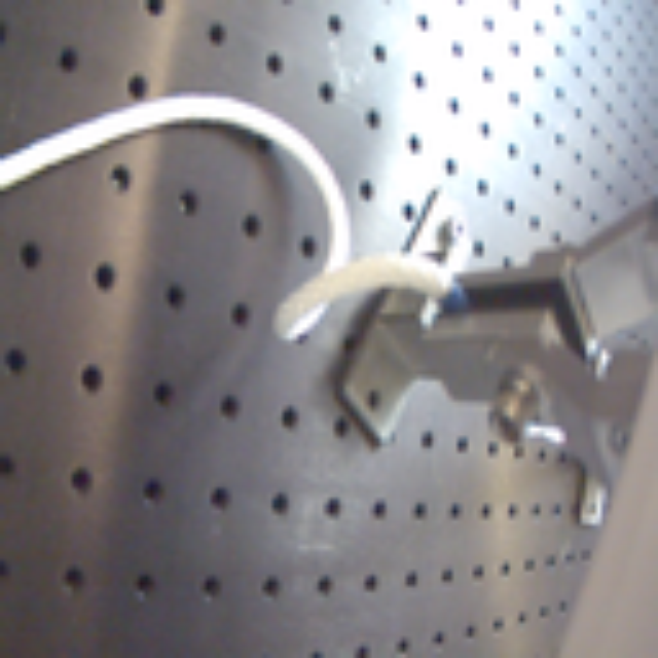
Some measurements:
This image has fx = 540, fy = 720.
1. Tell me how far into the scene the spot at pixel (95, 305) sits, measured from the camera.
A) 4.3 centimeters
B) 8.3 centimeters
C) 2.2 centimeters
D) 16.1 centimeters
D)
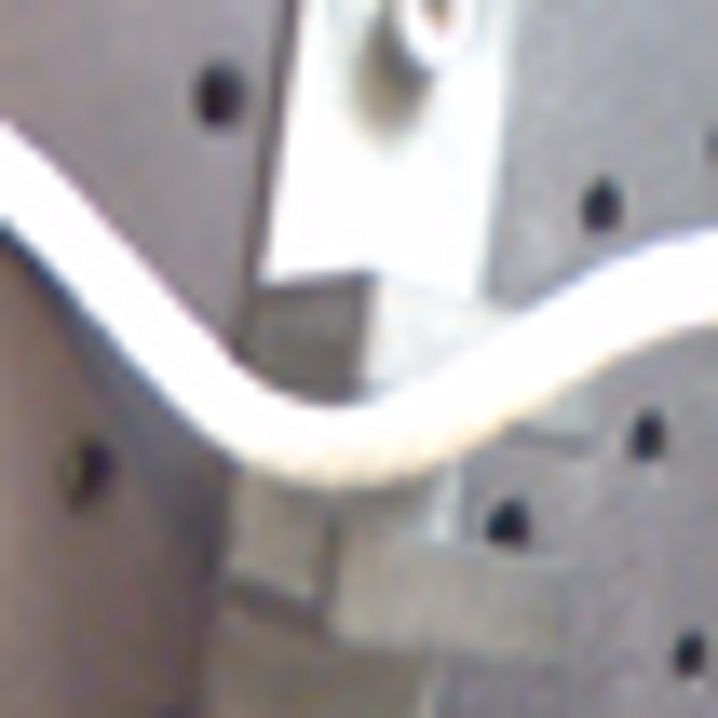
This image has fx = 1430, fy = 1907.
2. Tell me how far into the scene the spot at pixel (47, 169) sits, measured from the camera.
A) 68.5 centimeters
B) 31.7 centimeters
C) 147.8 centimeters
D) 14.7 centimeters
D)
